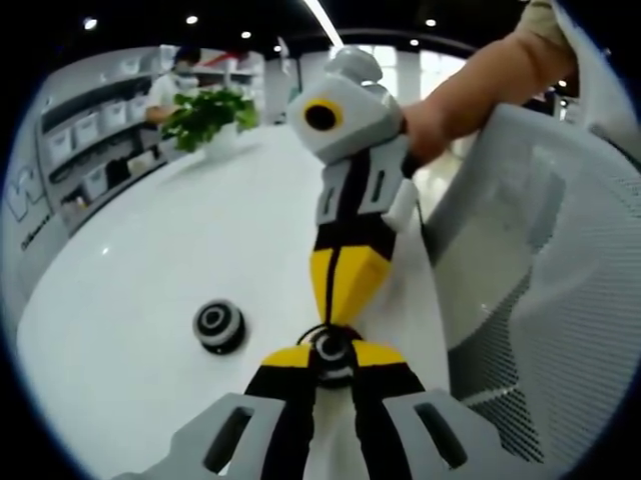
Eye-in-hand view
Measure the wheel near (333, 346) to the spot at pixel (445, 372), straight line. A rough figure will do.

84 mm

What's the range from the camera to the spot at pixel (368, 199)? A rough figure will do.

128 mm

Say whether the wheel near (333, 346) is located less than 200 mm from the camera that shot this.

Yes

the depth at the spot at pixel (480, 113)? A rough figure will do.

153 mm

The spot at pixel (445, 372) is how far from the camera? A rough figure will do.

113 mm

